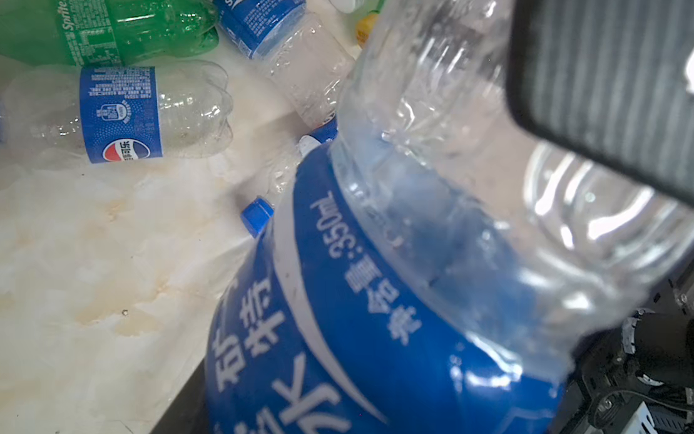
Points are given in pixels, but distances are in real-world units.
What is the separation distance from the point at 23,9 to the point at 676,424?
67.2 cm

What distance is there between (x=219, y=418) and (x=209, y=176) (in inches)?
10.18

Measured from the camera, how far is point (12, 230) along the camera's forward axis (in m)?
0.264

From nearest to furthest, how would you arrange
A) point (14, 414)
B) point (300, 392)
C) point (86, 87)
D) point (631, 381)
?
1. point (300, 392)
2. point (86, 87)
3. point (14, 414)
4. point (631, 381)

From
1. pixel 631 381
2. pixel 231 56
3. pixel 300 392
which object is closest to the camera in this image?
pixel 300 392

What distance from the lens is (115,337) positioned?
0.284 m

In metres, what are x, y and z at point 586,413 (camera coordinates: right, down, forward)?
(0.232, 0.172, 0.449)

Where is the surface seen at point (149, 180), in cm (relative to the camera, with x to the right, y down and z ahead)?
(-14.1, -2.6, 29.8)

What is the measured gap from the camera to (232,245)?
32.0 centimetres

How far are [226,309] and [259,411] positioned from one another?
1.9cm

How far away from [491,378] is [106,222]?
288mm

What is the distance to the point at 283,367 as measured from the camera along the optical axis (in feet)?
0.229

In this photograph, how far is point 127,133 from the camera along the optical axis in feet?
0.804

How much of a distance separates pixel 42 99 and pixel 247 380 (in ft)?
0.792

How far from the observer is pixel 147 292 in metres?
0.294

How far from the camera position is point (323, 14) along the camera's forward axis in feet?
1.222

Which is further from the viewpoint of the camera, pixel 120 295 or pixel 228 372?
pixel 120 295

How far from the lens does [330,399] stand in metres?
0.066

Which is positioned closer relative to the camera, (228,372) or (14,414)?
(228,372)

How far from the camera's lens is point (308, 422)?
0.224 ft

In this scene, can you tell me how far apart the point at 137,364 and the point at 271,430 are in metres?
0.257

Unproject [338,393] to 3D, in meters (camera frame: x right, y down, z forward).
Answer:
(-0.001, 0.023, 0.066)

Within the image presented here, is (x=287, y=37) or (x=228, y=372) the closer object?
(x=228, y=372)
